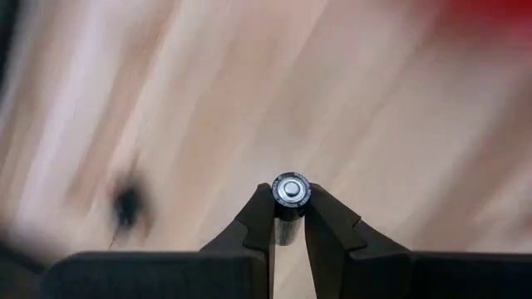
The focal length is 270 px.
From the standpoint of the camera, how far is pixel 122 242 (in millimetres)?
226

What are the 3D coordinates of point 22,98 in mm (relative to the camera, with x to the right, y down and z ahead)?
(-188, -41, 204)

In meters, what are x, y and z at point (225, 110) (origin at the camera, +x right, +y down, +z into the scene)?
(-0.031, -0.031, 0.198)

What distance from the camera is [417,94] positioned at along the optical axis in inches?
7.42

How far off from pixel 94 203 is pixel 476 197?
30.1cm

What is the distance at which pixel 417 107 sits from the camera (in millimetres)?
190

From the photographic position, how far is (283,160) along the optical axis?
20.4 centimetres

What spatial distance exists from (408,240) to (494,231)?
65mm

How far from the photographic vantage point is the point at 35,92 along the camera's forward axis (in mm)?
203

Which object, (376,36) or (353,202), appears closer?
(376,36)

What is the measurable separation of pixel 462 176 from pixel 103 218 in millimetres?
284

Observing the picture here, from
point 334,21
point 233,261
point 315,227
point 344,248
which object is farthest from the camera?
point 334,21

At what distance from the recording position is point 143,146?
0.207m

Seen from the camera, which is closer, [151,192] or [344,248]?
[344,248]

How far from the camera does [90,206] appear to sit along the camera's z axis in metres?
0.221

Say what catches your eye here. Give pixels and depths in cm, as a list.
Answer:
- small dark battery (290, 193): 8.9 cm

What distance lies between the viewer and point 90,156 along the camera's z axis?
211 mm
